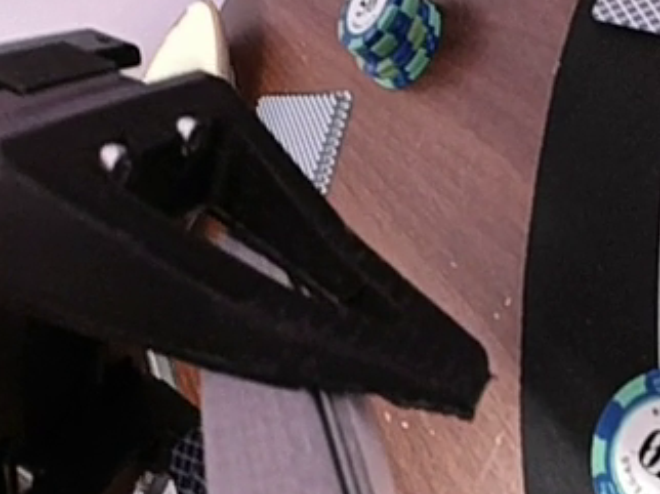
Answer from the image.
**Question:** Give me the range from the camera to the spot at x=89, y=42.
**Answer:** 128 millimeters

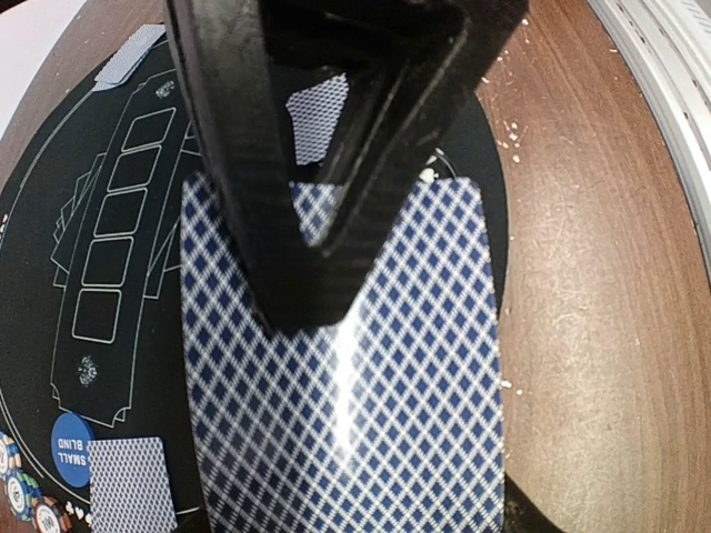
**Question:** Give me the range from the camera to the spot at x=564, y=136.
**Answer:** 180 millimeters

